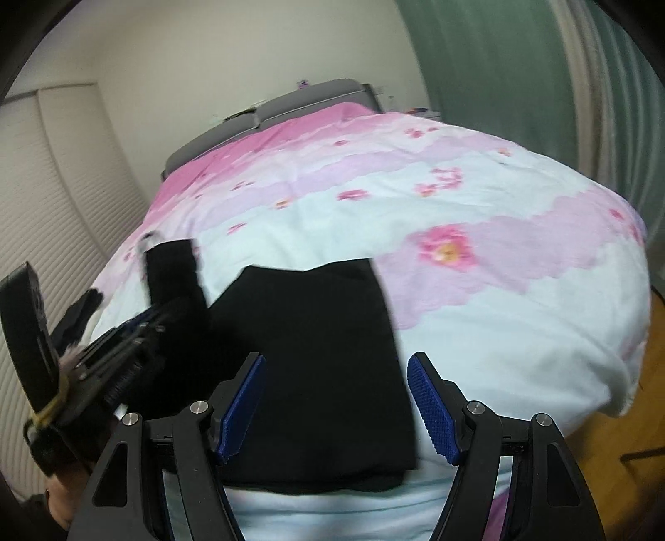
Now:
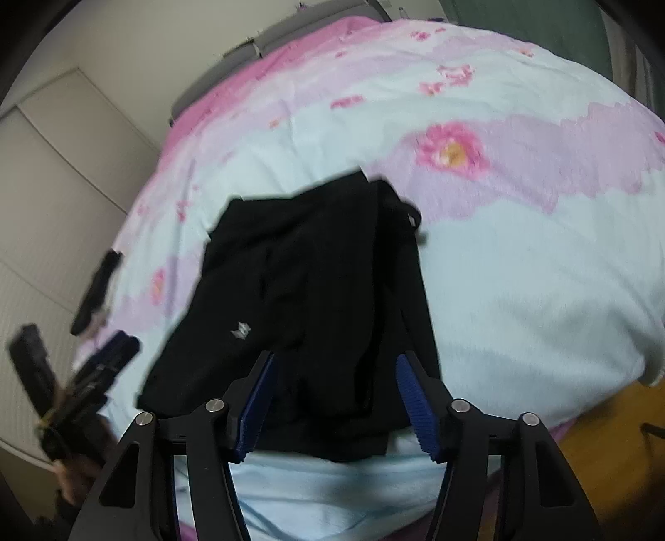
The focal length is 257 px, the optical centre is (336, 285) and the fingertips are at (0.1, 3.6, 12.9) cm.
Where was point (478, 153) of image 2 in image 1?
[468, 252]
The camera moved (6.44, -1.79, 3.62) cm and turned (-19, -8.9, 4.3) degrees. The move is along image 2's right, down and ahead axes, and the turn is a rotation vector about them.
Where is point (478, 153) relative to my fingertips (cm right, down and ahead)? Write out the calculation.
Match in image 1: (468, 252)
Lens distortion: too large to triangulate
Depth by eye ≈ 19.8 cm
Right of the camera ≈ 13.9 cm
Down from the camera ≈ -12.9 cm
Offset = (right, down, depth) - fingertips = (13.9, -12.9, 19.8) - (0.1, 3.6, 12.9) = (13.8, -16.5, 6.9) cm
Between the fingers? no
